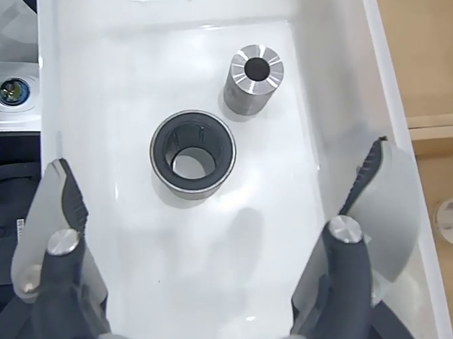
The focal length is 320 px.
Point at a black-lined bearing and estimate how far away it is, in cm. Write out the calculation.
Pixel: (188, 132)
Opposite edges: (160, 124), (224, 180)
Apparent span = sqrt((224 - 160)^2 + (180 - 124)^2) = 85 px
Physical span ≈ 5.2 cm
Depth = focal length * physical span / apparent span = 320 * 5.2 / 85 = 19.6 cm
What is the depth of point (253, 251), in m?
0.250
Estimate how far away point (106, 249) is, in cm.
24.2
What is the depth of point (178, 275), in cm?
24.3
